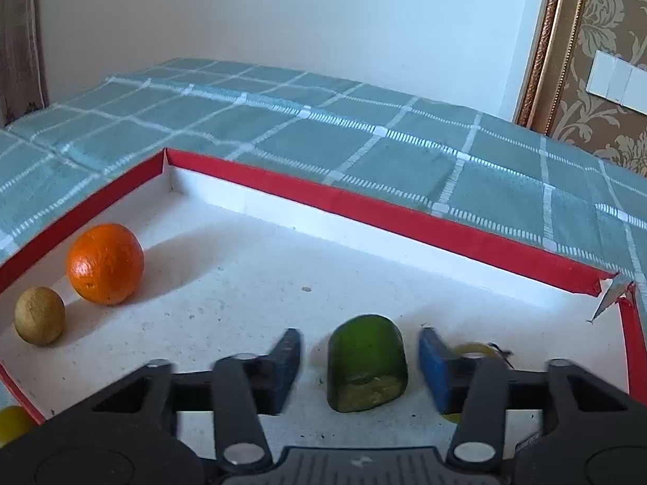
Operator: Give me the width of the cut green fruit at 368,367, please. Report lengths in centimetres.
Robot: 3.0 cm
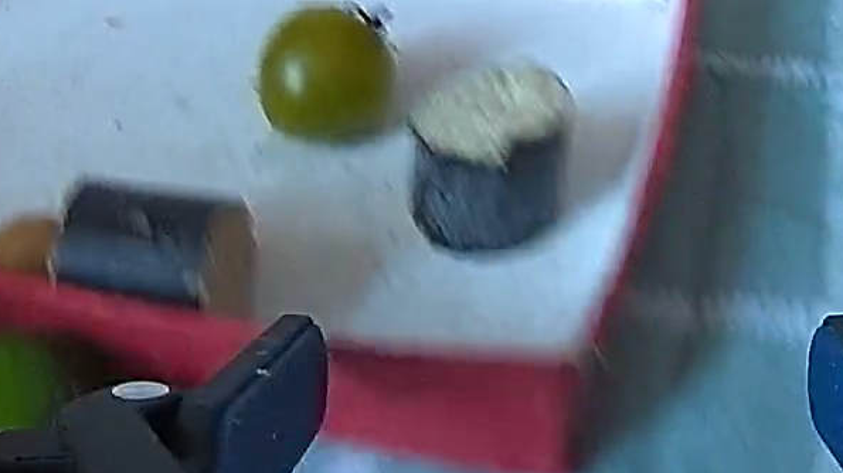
Operator: Give me the width of the green fruit at 323,68, please. Report lengths in centimetres.
Robot: 3.4 cm
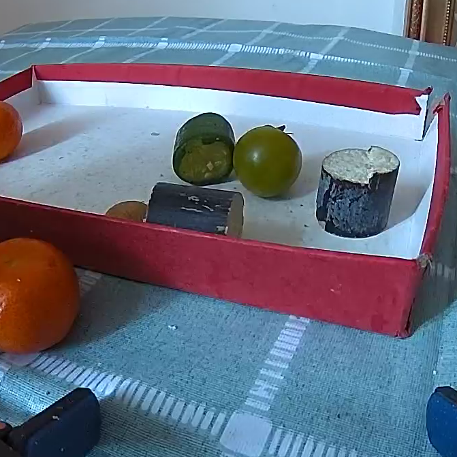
Operator: Give me the width of the green tomato at 267,161, please. Report lengths in centimetres.
Robot: 3.4 cm
